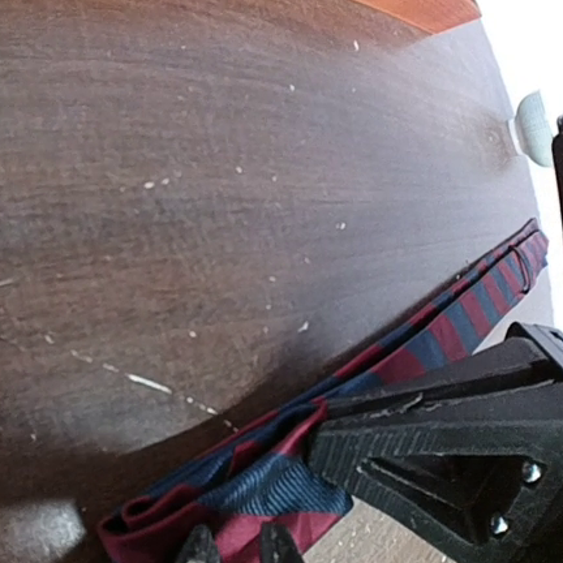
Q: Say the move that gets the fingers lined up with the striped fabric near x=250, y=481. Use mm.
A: 3 millimetres to the right and 4 millimetres up.
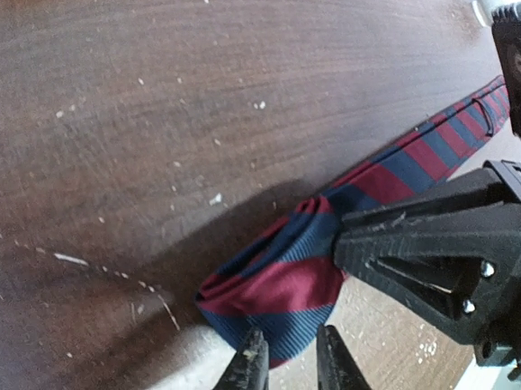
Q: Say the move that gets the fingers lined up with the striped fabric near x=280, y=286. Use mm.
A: 5 millimetres to the left and 8 millimetres up.
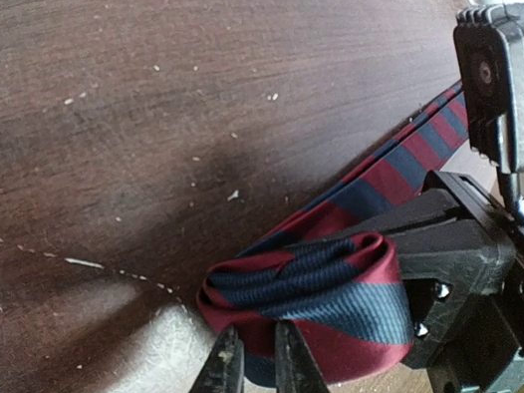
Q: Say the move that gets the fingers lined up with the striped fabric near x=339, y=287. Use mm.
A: 21 millimetres to the right and 21 millimetres up.
